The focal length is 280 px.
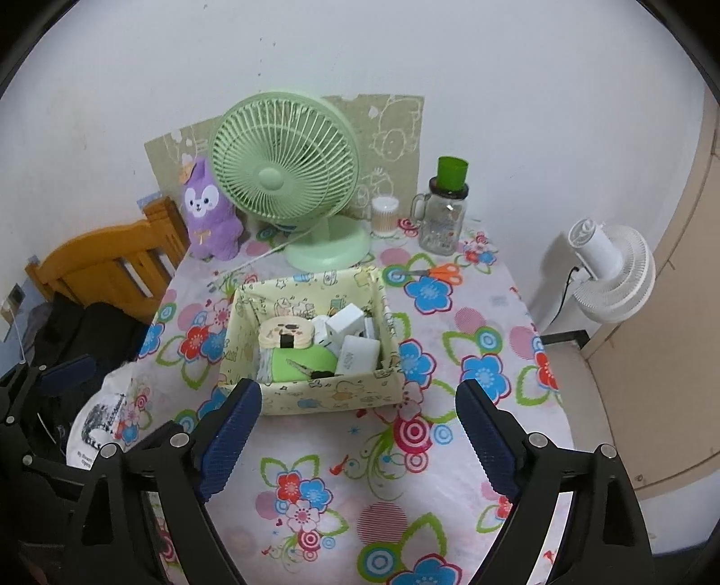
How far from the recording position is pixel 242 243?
572mm

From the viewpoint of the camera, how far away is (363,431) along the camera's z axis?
318mm

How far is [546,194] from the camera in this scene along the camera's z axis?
1.781ft

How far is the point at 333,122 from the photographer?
26.8 centimetres

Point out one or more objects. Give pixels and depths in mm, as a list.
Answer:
- patterned box [314, 396]: 275 mm

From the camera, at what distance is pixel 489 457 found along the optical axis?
77 millimetres

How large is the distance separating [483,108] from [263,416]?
66.0 cm

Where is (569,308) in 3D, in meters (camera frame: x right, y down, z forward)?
(0.936, 0.003, 0.962)

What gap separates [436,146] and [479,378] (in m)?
0.443

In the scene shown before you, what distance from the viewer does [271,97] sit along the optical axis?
238 millimetres

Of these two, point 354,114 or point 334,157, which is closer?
point 334,157

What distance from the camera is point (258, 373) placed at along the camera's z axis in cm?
34.9

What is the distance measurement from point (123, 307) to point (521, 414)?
1161 mm

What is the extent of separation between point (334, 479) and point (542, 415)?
0.293 meters

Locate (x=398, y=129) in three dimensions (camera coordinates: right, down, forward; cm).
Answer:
(7.9, -34.4, 45.0)

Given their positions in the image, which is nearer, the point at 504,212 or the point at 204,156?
the point at 204,156

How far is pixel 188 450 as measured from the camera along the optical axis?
0.211 feet

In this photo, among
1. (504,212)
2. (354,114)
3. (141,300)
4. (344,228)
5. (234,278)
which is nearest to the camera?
(354,114)
